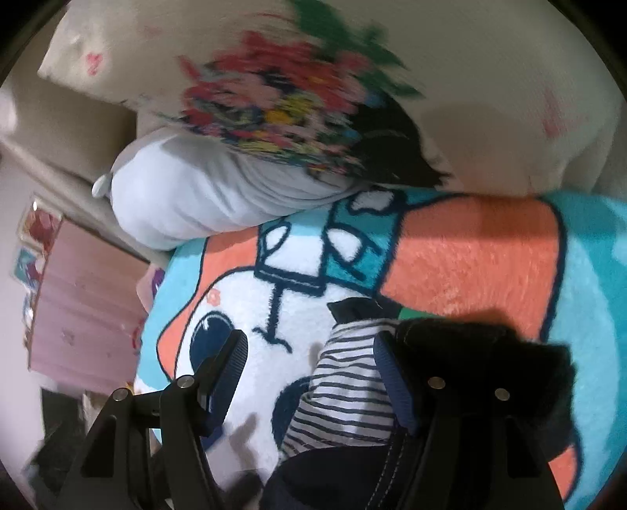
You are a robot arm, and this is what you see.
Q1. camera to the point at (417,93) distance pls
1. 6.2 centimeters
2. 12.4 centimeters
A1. 1

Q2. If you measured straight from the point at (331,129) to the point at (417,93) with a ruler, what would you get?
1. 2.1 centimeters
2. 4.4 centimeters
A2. 2

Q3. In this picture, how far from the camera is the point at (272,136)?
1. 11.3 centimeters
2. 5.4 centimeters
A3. 1

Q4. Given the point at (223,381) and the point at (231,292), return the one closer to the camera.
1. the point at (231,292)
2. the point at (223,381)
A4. 2

